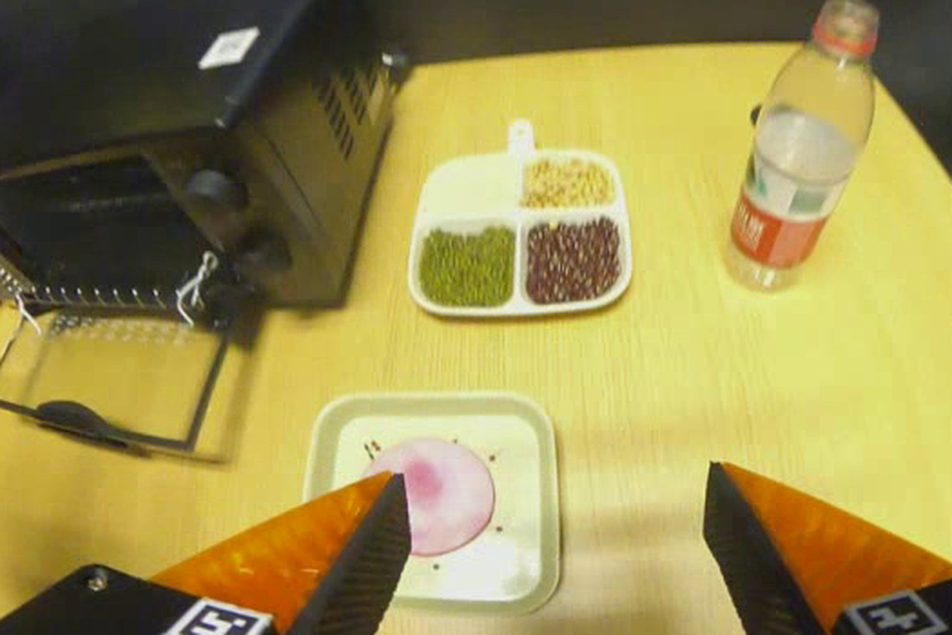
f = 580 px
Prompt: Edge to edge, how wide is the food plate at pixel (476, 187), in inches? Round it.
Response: about 6 inches

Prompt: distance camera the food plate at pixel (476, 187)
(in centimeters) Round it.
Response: about 45 centimeters

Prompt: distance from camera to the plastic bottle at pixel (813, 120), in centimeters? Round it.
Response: about 27 centimeters

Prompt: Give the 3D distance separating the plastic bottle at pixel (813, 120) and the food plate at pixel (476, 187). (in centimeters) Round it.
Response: about 27 centimeters

